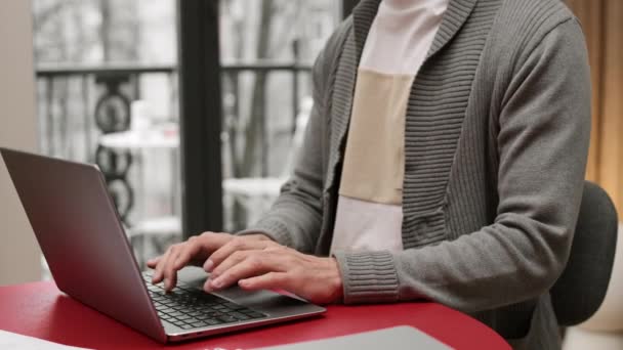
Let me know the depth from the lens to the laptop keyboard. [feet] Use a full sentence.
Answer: The z-distance from the camera to the laptop keyboard is 5.8 ft.
